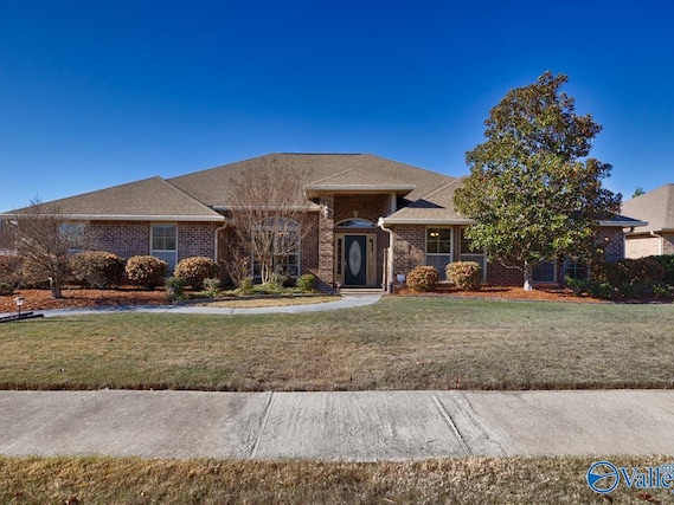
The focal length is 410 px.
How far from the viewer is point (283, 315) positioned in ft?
31.2

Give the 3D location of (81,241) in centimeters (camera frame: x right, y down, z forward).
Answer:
(-793, -33, 1245)

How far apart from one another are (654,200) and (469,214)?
16.7 metres

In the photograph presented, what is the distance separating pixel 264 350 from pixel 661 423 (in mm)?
4750

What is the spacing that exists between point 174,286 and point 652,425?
37.7 ft

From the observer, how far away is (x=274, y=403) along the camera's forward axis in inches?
169

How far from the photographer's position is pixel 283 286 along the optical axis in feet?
50.3

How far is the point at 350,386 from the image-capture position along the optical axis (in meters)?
4.76

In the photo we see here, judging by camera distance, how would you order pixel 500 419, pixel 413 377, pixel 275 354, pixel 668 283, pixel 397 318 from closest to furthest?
pixel 500 419 → pixel 413 377 → pixel 275 354 → pixel 397 318 → pixel 668 283

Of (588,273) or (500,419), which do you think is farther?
(588,273)

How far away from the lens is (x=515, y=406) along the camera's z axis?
14.0ft

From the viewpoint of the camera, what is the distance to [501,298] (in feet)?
43.4

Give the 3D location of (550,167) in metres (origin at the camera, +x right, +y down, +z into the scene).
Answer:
(6.65, -2.66, 12.82)

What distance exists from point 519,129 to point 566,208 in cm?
309

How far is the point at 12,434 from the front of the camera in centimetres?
351

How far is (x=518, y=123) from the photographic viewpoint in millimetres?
13823

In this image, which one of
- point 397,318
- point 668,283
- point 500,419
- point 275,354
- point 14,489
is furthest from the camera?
point 668,283

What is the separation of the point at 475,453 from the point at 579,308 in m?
9.69

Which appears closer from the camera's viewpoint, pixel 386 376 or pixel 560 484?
pixel 560 484

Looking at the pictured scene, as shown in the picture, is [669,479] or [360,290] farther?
[360,290]

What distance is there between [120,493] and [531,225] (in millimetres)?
13099

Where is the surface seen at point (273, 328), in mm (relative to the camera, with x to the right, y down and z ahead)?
(-1248, 1472, 7879)

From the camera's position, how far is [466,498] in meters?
2.64
